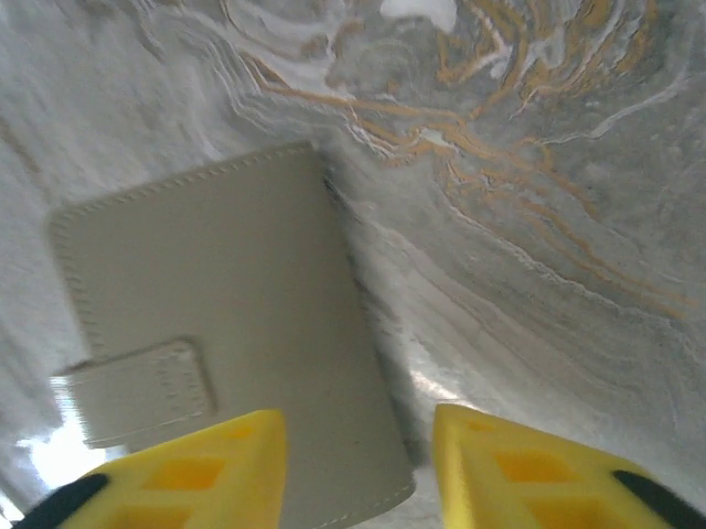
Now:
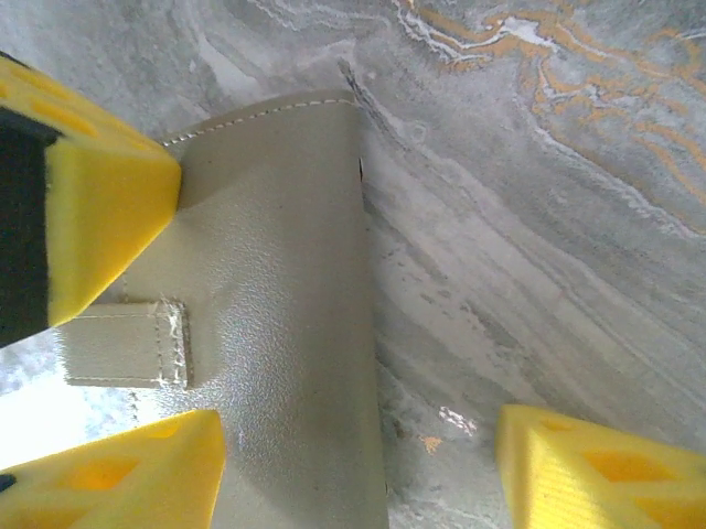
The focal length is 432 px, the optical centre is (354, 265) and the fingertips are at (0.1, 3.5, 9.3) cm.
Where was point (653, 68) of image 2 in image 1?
[523, 164]
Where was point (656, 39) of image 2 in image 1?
[522, 144]
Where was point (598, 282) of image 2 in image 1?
[504, 317]
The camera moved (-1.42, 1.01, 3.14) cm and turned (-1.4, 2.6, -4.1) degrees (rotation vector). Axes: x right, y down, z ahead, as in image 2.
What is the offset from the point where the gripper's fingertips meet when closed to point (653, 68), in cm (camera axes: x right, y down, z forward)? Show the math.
Same point in image 1: (523, 164)
Lens distortion: small
With the camera's turn undone = (523, 164) rotated by (1.4, -2.6, 4.1) degrees = (509, 166)
Parallax in x = 509 - 653 = -144 px
Pixels from centre = 509 - 354 = 155 px
Depth = (focal length * move right - pixels from centre * move ahead) / parallax = (432 * (-1.42) - 155 * 3.14) / (-144) = (-613.44 - 486.7) / (-144) = -1100.14 / (-144) = 7.6 cm
Right of the camera = (x - centre x) * depth / focal length = (653 - 354) * 7.6 / 432 = 5.3 cm
Down from the camera = (y - centre y) * depth / focal length = (68 - 265) * 7.6 / 432 = -3.5 cm
From the fingertips = (right, down, depth) - fingertips = (5.3, -3.5, 7.6) - (0.1, 3.5, 9.3) = (5.2, -7.0, -1.7) cm
Between the fingers? no
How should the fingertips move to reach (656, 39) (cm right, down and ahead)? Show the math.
Same point in image 1: (522, 144)
Lens distortion: small
With the camera's turn undone = (522, 144) rotated by (1.4, -2.6, 4.1) degrees = (509, 146)
Parallax in x = 509 - 656 = -147 px
Pixels from centre = 509 - 354 = 155 px
Depth = (focal length * move right - pixels from centre * move ahead) / parallax = (432 * (-1.42) - 155 * 3.14) / (-147) = (-613.44 - 486.7) / (-147) = -1100.14 / (-147) = 7.5 cm
Right of the camera = (x - centre x) * depth / focal length = (656 - 354) * 7.5 / 432 = 5.2 cm
Down from the camera = (y - centre y) * depth / focal length = (39 - 265) * 7.5 / 432 = -3.9 cm
From the fingertips = (right, down, depth) - fingertips = (5.2, -3.9, 7.5) - (0.1, 3.5, 9.3) = (5.1, -7.4, -1.8) cm
Between the fingers? no
